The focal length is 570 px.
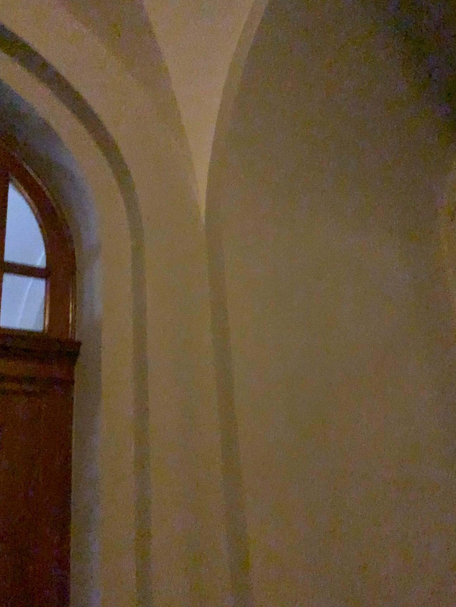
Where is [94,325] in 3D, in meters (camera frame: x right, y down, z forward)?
(-0.63, 0.11, 2.72)

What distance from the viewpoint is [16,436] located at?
2.57 metres

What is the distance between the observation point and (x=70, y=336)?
2.76 m

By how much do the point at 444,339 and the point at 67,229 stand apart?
2.11m

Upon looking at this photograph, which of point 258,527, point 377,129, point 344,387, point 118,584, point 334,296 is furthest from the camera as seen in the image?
point 377,129

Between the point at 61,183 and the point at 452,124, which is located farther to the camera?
the point at 452,124

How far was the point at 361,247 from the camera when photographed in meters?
3.13

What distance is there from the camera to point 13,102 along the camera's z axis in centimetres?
285

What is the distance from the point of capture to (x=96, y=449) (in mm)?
2460

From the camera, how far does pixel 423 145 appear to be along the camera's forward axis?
130 inches

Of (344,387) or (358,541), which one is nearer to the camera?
(358,541)

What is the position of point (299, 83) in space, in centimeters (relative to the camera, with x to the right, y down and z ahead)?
(36, -112, 293)

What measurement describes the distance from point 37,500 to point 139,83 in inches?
81.3

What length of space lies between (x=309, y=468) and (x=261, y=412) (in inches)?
12.7

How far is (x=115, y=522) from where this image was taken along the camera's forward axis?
2272 millimetres

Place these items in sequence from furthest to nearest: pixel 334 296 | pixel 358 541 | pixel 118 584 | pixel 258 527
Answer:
pixel 334 296
pixel 358 541
pixel 258 527
pixel 118 584

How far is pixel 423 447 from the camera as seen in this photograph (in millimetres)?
2796

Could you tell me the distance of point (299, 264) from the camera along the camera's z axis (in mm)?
2912

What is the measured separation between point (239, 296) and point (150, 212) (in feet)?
1.98

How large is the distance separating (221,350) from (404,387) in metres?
0.98

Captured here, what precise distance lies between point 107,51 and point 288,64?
36.2 inches

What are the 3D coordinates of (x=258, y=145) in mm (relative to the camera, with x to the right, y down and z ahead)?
(157, -809, 2940)

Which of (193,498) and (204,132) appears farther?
(204,132)
